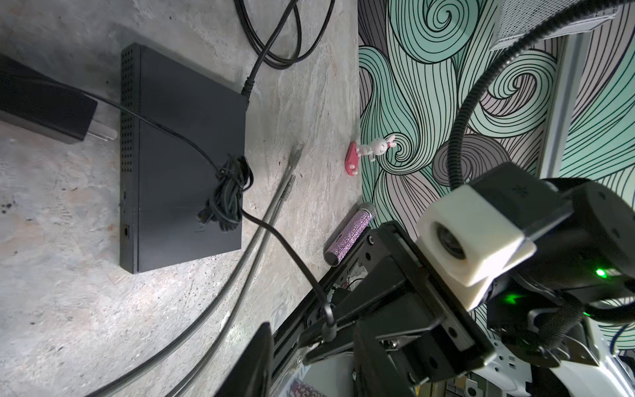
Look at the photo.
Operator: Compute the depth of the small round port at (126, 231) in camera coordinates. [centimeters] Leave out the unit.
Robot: 17.2
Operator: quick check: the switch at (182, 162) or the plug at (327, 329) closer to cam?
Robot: plug
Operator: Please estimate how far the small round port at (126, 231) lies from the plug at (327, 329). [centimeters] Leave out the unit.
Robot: 16.5
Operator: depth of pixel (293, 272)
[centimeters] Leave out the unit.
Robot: 38.6
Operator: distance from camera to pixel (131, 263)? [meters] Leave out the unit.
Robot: 0.168
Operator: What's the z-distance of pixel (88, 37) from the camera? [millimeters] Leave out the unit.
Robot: 156
